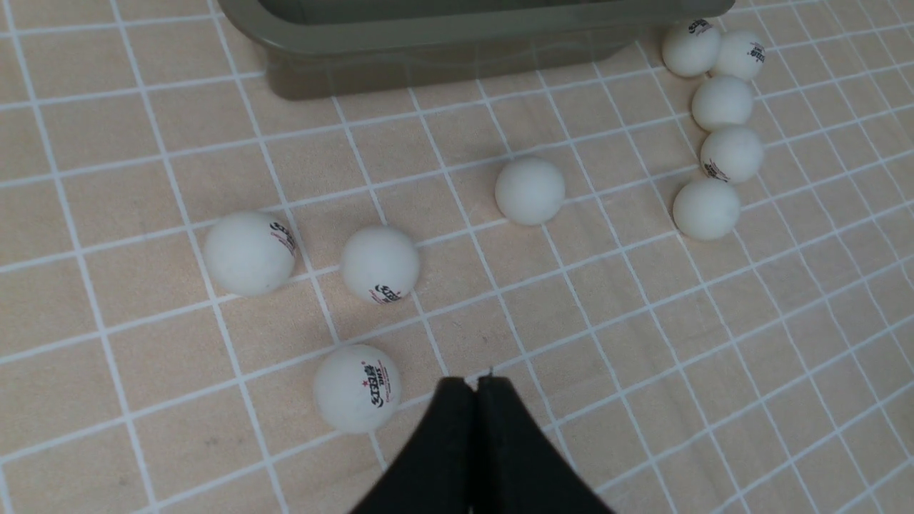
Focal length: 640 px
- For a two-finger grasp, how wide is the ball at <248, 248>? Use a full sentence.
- The ball at <248, 248> has a width of 4.0 centimetres.
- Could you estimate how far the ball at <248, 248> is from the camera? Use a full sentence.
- From the viewpoint of this photo, the ball at <248, 248> is 28.8 centimetres away.
